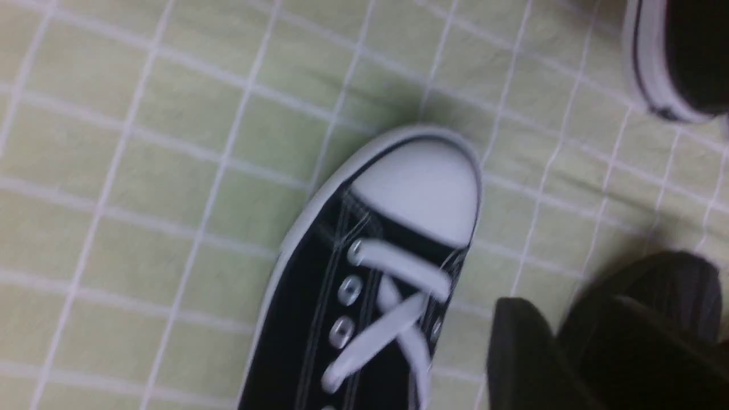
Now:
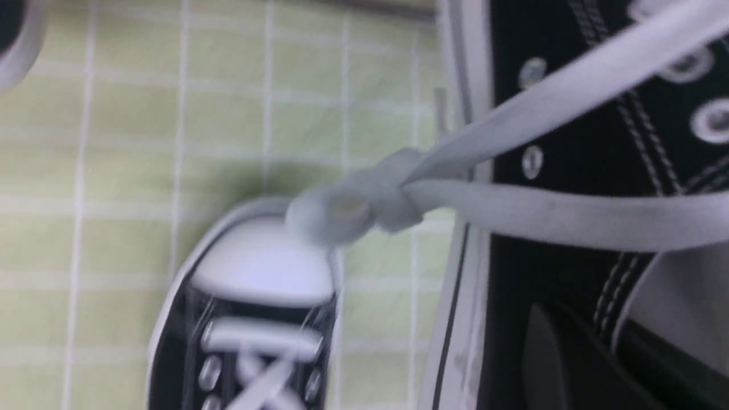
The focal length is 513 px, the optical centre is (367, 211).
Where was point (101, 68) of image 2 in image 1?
out of view
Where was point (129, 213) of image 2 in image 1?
[290, 106]
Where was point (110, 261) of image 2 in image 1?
[262, 148]
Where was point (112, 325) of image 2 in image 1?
[250, 210]
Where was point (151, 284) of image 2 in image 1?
[294, 181]
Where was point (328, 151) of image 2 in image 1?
[483, 98]
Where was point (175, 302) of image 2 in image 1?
[329, 202]
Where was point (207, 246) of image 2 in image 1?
[374, 156]
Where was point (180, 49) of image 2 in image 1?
out of view
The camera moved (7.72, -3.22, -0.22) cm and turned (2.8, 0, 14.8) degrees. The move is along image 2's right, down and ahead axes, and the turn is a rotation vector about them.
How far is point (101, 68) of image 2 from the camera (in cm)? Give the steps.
Same point in image 1: out of view, so can't triangulate
Depth ≈ 28.5 cm
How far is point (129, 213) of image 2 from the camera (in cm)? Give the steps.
Same point in image 1: (290, 106)
Lens distortion: small
Without the rotation = (290, 106) rotated by (-2.8, 0, -14.8) degrees = (270, 154)
Shift in x = 270 - 129 = 141 px
Pixels from centre = 270 - 367 = -97 px
Depth = (focal length × move right - pixels from centre × move ahead) / shift = (513 × 7.72 - (-97) × (-0.22)) / 141 = (3960.36 - 21.34) / 141 = 3939.02 / 141 = 27.9 cm
